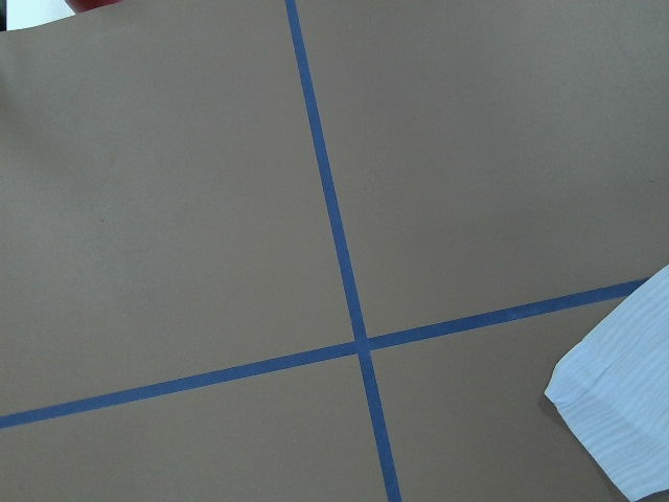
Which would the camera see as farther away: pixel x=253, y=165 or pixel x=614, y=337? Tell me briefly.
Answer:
Pixel x=253, y=165 is deeper.
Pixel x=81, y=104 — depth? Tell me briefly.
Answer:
The camera is 48.4 centimeters from pixel x=81, y=104.
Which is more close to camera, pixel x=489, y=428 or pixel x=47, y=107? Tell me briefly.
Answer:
That would be pixel x=489, y=428.
